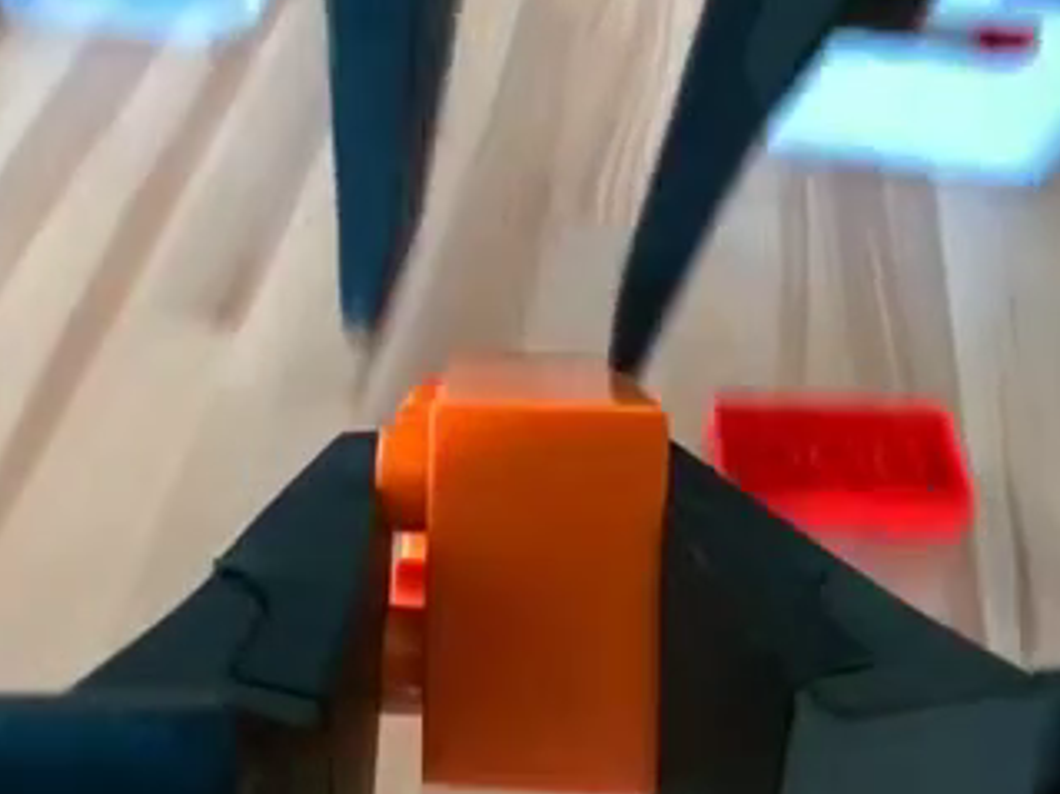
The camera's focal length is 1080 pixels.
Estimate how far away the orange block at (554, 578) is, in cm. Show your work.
Physical size ≈ 1.8 cm
Edges: (426, 578), (656, 578)
Apparent size = 656 - 426 = 230 px
Depth = focal length × physical size / apparent size = 1080 × 1.8 / 230 = 8.5 cm
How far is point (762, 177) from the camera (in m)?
0.39
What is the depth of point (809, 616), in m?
0.07
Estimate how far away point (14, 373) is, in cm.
34.3
